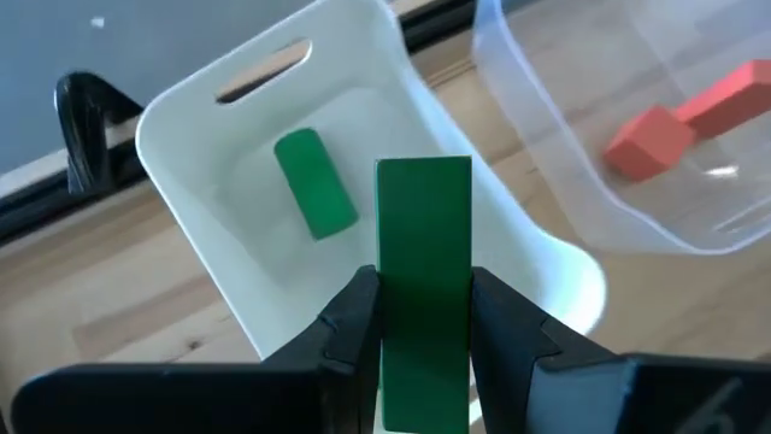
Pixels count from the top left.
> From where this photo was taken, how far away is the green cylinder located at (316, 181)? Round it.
24 cm
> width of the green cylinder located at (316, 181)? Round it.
3 cm
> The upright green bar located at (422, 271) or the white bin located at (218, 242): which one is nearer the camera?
The upright green bar
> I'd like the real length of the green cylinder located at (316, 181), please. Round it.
7 cm
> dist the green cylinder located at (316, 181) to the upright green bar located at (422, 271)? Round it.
16 cm
